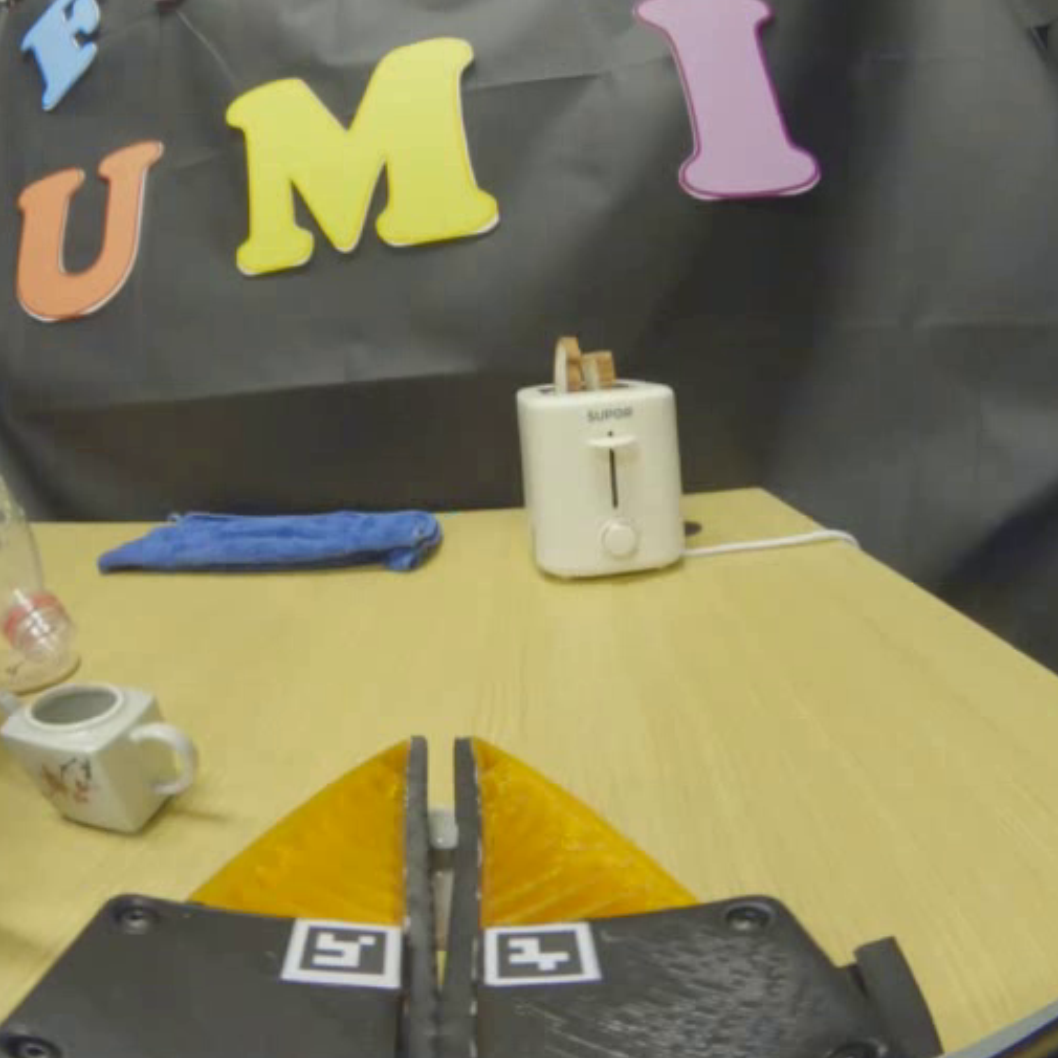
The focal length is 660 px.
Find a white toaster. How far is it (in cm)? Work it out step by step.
Position in the image: (598, 434)
Edges: (524, 484), (679, 469)
Apparent size = √((679 - 524)² + (484 - 469)²) = 156 px
Physical size ≈ 12.3 cm
Depth = focal length · physical size / apparent size = 660 · 12.3 / 156 = 52.0 cm
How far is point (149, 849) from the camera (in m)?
0.204
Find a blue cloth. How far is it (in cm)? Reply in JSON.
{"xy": [206, 543], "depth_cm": 65.1}
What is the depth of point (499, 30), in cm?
67.5
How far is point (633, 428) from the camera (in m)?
0.491
